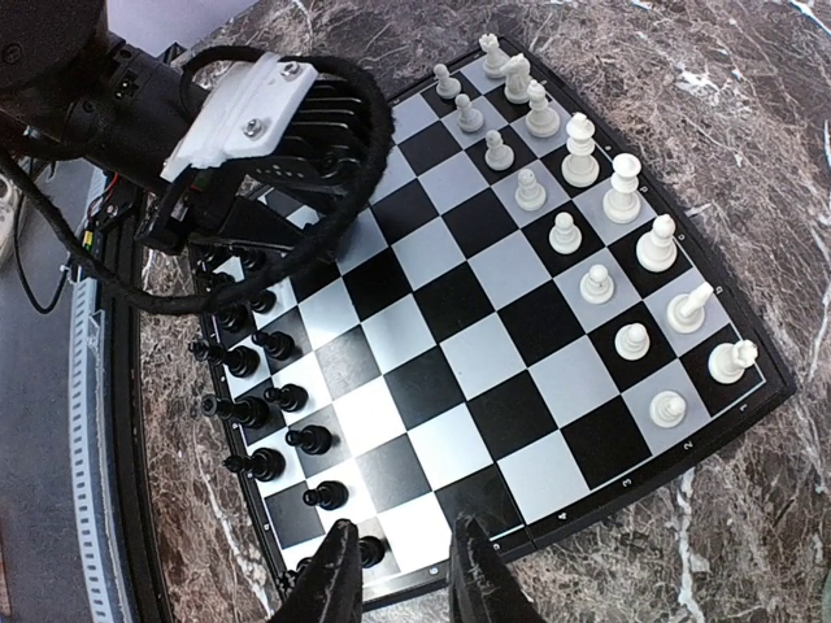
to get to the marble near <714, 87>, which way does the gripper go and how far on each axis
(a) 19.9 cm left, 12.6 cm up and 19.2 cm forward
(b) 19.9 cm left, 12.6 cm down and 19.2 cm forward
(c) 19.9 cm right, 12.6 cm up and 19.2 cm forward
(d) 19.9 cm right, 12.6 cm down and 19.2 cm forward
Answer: c
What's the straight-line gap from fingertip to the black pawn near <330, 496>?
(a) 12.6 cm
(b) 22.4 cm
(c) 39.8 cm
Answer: a
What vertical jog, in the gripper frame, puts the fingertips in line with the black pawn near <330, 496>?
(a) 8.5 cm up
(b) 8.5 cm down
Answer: b
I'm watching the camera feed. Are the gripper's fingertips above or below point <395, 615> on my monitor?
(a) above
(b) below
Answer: a
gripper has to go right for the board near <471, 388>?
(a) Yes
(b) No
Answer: a
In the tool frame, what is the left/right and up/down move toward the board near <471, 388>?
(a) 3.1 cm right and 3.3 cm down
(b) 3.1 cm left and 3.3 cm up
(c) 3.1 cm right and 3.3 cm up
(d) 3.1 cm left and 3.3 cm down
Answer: a
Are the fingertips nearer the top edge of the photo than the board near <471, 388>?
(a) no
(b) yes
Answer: a
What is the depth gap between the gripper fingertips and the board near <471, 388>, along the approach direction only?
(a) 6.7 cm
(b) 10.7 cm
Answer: b
